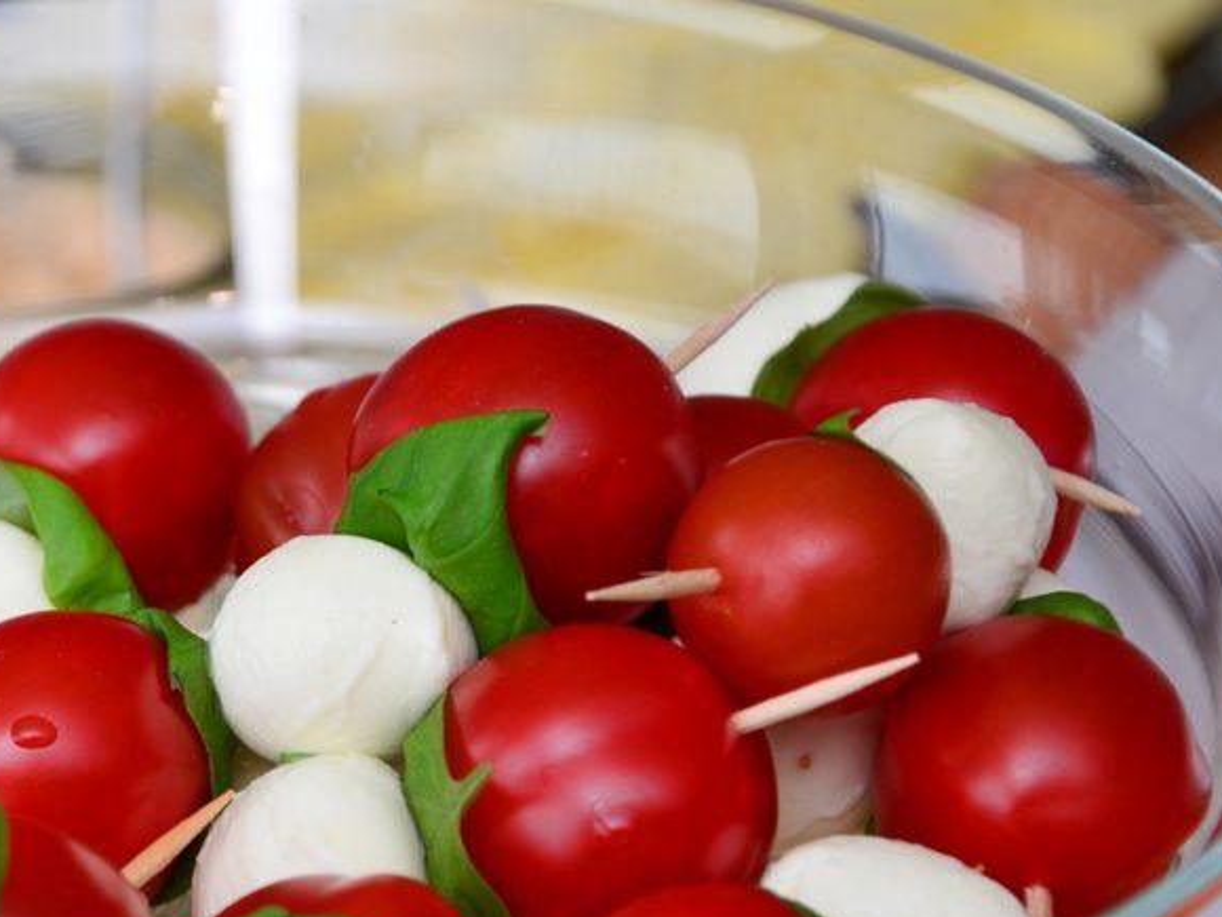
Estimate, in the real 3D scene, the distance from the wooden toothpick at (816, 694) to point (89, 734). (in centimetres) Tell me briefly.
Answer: About 6.5 cm.
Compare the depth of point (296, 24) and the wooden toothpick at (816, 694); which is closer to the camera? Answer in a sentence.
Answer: The wooden toothpick at (816, 694) is closer.
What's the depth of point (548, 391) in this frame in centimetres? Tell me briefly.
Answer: Roughly 36.3 cm.
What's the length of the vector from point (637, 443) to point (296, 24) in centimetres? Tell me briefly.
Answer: Around 11.6 cm, point to point.
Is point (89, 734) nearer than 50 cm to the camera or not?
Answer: yes
